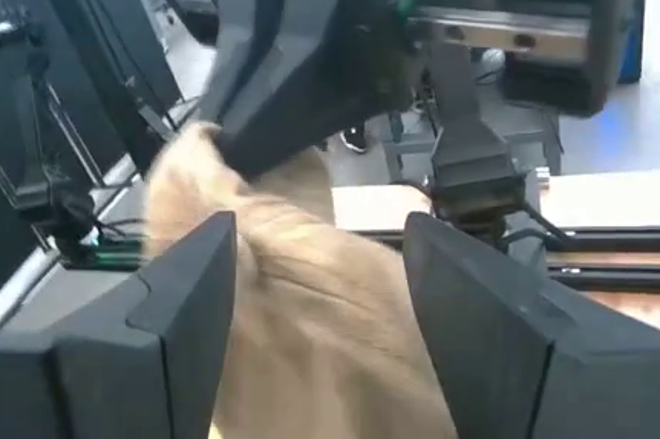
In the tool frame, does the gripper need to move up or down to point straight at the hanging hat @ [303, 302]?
down
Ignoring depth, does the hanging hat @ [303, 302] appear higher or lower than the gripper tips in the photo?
lower
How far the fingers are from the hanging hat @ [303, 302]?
3.1 centimeters
